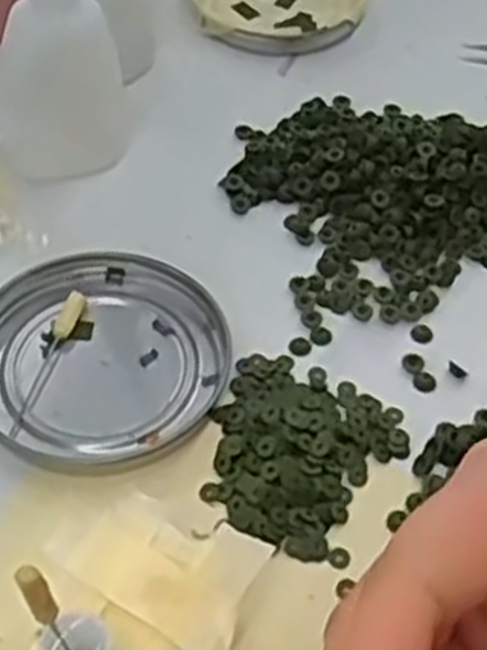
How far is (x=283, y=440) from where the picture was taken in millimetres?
285

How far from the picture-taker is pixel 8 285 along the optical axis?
0.32 m

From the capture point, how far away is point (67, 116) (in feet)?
1.14

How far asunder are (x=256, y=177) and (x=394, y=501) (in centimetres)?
13.7

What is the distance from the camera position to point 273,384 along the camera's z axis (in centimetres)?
30.5

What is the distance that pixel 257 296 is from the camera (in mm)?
329

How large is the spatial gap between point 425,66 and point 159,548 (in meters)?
0.28

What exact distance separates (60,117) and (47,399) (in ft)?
0.35

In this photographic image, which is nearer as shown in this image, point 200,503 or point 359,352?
point 200,503

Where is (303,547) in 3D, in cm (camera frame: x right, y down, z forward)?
(1.7, 6.1, 27.2)

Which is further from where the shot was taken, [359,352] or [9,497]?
[359,352]

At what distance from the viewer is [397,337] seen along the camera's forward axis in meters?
0.32

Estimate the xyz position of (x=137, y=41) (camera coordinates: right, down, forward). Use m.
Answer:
(-0.043, -0.115, 0.393)

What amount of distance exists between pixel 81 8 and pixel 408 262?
0.14 meters

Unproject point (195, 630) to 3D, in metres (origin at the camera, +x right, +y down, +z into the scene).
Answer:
(-0.011, 0.068, 0.223)

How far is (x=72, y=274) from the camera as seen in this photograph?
0.33 metres

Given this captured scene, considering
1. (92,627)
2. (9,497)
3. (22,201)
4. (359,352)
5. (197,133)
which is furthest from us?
(197,133)

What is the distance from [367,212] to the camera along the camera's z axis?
13.65 inches

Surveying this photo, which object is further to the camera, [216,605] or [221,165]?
[221,165]

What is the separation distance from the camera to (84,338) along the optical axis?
31.6 cm

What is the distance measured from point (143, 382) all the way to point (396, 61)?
0.21 m

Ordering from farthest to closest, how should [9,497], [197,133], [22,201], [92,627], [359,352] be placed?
[197,133]
[22,201]
[359,352]
[9,497]
[92,627]

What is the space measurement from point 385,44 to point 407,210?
12.7cm
